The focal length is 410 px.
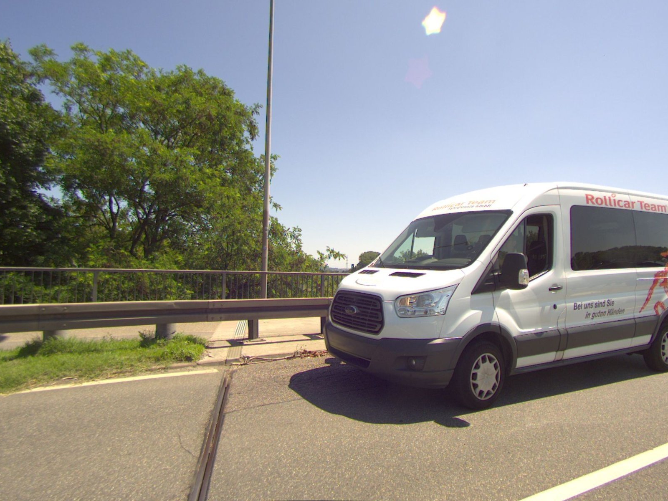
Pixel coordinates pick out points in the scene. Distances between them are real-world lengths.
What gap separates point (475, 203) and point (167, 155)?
759 cm

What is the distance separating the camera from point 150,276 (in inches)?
349

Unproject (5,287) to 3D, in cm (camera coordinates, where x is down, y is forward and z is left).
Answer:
(76, 859, 709)

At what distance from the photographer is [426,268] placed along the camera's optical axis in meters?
4.83

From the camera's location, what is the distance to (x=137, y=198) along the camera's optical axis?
11530mm

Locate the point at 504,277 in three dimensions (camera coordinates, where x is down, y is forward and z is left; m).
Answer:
(0.27, 4.38, -1.79)

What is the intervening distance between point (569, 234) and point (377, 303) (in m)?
2.45

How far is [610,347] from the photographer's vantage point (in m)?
5.42

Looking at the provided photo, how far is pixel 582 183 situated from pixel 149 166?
9920mm

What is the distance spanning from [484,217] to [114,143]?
8558mm

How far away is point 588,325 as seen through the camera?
5.01 m

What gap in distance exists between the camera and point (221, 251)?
35.2 ft

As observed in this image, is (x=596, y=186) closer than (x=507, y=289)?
No

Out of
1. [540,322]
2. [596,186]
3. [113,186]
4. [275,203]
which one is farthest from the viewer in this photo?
[275,203]

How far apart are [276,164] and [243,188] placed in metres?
2.33

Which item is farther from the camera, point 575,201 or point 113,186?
point 113,186

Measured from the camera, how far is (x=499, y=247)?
178 inches

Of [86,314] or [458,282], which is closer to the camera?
[458,282]

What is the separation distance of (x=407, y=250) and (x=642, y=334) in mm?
3372

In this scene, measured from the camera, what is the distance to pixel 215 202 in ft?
35.6

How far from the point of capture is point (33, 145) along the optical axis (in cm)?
1088

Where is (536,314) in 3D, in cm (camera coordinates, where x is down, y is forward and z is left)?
(67, 459, -222)

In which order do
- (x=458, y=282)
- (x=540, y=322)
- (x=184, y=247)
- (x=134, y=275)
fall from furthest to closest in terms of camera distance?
(x=184, y=247) → (x=134, y=275) → (x=540, y=322) → (x=458, y=282)
